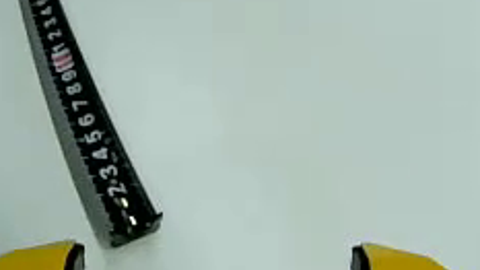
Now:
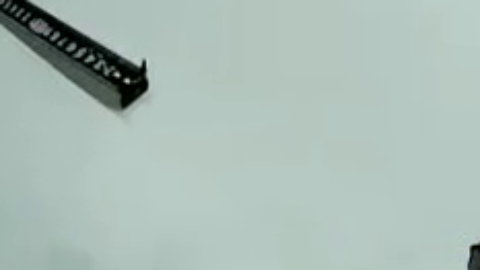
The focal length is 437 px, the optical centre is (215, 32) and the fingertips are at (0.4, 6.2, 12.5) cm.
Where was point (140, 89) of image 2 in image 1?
[145, 231]
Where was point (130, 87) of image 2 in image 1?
[133, 228]
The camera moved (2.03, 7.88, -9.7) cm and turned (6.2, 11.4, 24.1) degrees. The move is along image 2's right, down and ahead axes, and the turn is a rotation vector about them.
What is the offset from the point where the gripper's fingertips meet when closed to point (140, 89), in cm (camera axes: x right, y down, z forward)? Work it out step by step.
Same point in image 1: (145, 231)
Lens distortion: large, but it has little effect on this depth
Without the rotation = (145, 231) rotated by (-6.2, -11.4, -24.1) degrees = (156, 330)
Shift in y = 330 − 89 = 241 px
Pixels from centre = 330 − 32 = 298 px
Depth = (focal length × move down − pixels from centre × move ahead) / shift = (437 × 7.88 − 298 × (-9.7)) / 241 = (3443.56 − (-2890.6)) / 241 = 6334.16 / 241 = 26.3 cm
Right of the camera = (x − centre x) × depth / focal length = (140 − 215) × 26.3 / 437 = -4.5 cm
Down from the camera = (y − centre y) × depth / focal length = (89 − 32) × 26.3 / 437 = 3.4 cm
From the fingertips = (right, down, depth) − fingertips = (-4.5, 3.4, 26.3) − (0.4, 6.2, 12.5) = (-4.9, -2.8, 13.8) cm
Would closing now pinch that exact spot? no
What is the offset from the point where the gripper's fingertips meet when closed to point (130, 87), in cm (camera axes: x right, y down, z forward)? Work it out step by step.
Same point in image 1: (133, 228)
Lens distortion: large, but it has little effect on this depth
Without the rotation = (133, 228) rotated by (-6.2, -11.4, -24.1) degrees = (142, 334)
Shift in y = 334 − 87 = 247 px
Pixels from centre = 334 − 32 = 302 px
Depth = (focal length × move down − pixels from centre × move ahead) / shift = (437 × 7.88 − 302 × (-9.7)) / 247 = (3443.56 − (-2929.4)) / 247 = 6372.96 / 247 = 25.8 cm
Right of the camera = (x − centre x) × depth / focal length = (130 − 215) × 25.8 / 437 = -5.0 cm
Down from the camera = (y − centre y) × depth / focal length = (87 − 32) × 25.8 / 437 = 3.2 cm
From the fingertips = (right, down, depth) − fingertips = (-5.0, 3.2, 25.8) − (0.4, 6.2, 12.5) = (-5.4, -3.0, 13.3) cm
Would closing now pinch that exact spot? no
